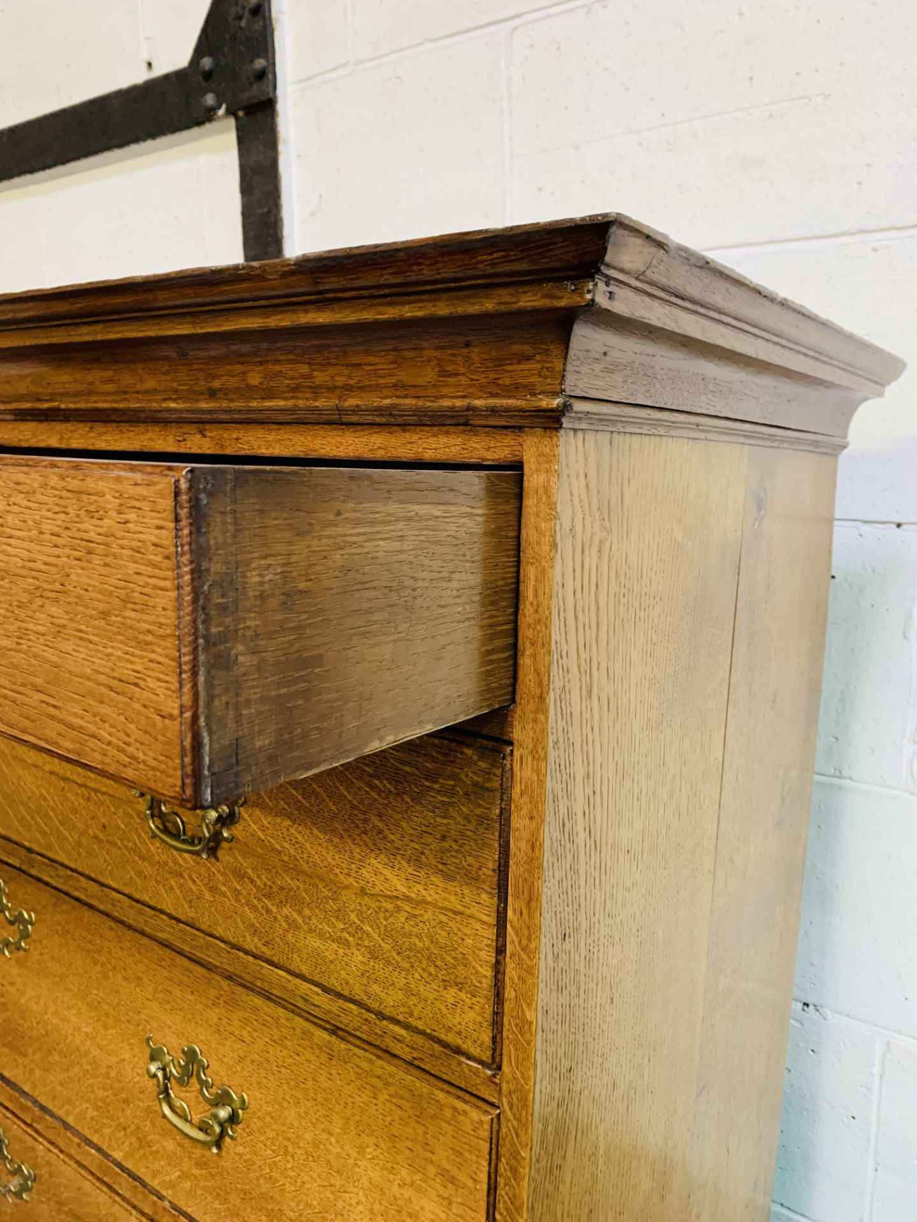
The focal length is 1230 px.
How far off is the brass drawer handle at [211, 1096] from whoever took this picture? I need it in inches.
about 30.3 inches
